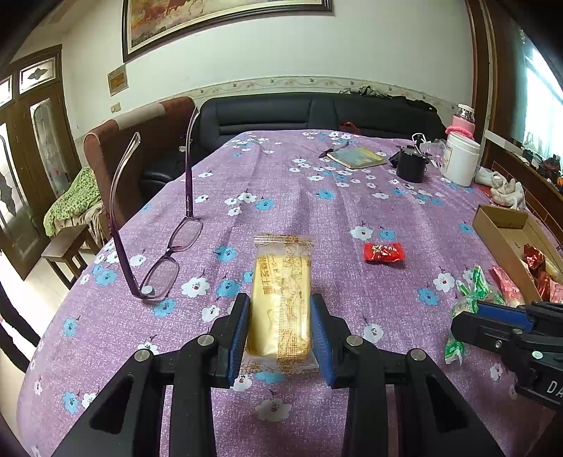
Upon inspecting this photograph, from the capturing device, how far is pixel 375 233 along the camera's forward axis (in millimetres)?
234

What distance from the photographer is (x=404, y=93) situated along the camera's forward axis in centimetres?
113.4

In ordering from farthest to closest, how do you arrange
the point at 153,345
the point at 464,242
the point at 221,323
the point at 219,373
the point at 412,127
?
1. the point at 412,127
2. the point at 464,242
3. the point at 153,345
4. the point at 221,323
5. the point at 219,373

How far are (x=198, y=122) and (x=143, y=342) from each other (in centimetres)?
163.2

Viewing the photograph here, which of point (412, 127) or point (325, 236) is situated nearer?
point (325, 236)

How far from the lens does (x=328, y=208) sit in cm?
26.9

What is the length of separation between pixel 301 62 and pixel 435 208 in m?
1.554

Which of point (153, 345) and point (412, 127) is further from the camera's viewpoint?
point (412, 127)

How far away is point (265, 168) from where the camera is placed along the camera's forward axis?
38.0 cm

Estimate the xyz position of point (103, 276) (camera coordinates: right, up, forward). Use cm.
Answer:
(-20.2, -3.9, 18.7)

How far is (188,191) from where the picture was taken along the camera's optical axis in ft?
0.793

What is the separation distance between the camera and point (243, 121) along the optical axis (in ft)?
4.316

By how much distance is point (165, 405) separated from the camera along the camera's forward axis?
104 millimetres

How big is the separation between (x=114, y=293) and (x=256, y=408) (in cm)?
17.9

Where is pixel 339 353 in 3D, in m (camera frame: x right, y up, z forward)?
(0.023, -0.042, 0.073)

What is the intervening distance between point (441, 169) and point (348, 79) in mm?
1313

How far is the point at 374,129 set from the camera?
1.187 metres

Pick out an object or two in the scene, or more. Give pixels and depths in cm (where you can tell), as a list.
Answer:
- purple flowered tablecloth [317, 211]: 26.7 cm
- long yellow wrapped cake [282, 292]: 12.2 cm
- green candy [468, 302]
